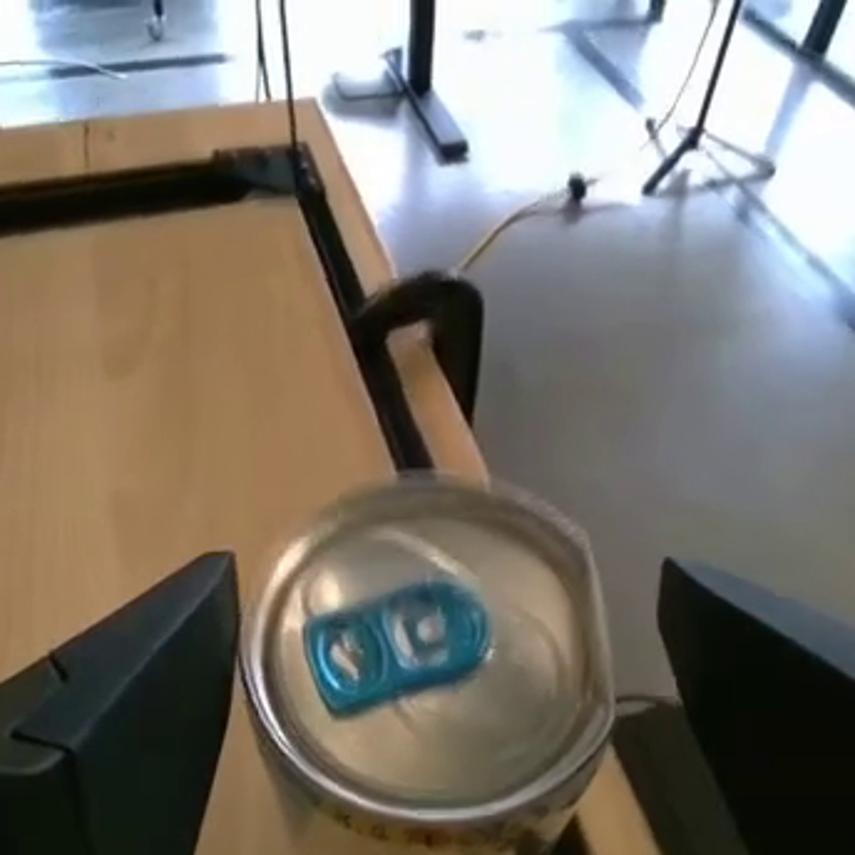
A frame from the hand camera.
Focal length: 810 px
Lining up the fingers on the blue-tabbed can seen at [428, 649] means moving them 0.005 meters left and 0.012 meters down.
